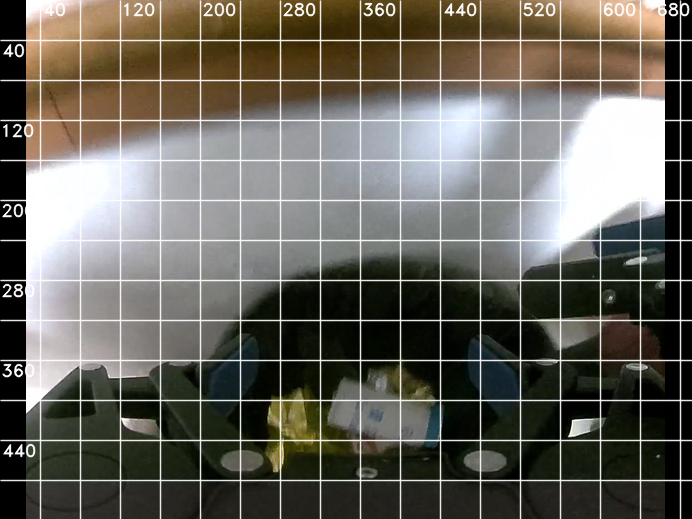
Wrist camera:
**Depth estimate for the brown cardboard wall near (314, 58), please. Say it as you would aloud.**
Fourteen centimetres.

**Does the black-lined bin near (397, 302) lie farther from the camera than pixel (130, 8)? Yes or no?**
Yes.

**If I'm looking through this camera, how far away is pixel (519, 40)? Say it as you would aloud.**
Fifteen centimetres.

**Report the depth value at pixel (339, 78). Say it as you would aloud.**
Fifteen centimetres.

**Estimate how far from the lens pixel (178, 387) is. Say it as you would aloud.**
Nine centimetres.

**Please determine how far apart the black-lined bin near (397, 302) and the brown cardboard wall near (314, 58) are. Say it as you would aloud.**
Twenty-four centimetres.

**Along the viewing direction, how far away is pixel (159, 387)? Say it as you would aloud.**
Eight centimetres.

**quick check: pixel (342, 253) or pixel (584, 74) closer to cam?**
Pixel (584, 74).

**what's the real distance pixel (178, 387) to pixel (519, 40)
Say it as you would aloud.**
Eighteen centimetres.

